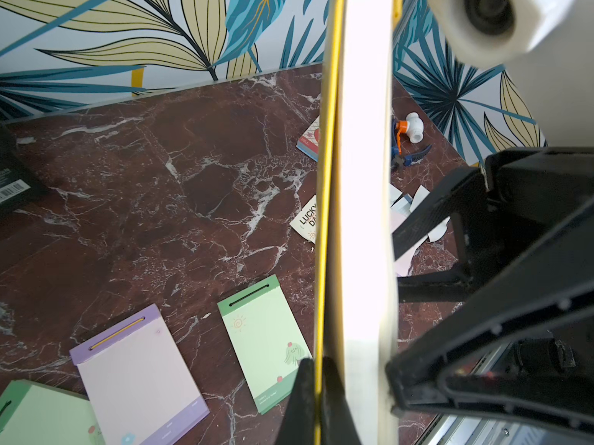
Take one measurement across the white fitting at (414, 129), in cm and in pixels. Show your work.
True span ≈ 7.5 cm
Edge pixels: (414, 112), (415, 143)
Span in pixels = √((415 - 414)² + (143 - 112)²) = 31 px
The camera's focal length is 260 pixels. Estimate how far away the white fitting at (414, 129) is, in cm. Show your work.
Depth = focal length · true span / span in pixels = 260 · 7.5 / 31 = 62.9 cm
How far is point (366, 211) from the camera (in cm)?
7.5
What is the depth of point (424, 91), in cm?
77.2
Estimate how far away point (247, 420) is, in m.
0.333
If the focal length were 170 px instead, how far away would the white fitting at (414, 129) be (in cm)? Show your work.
Depth = focal length · true span / span in pixels = 170 · 7.5 / 31 = 41.1 cm
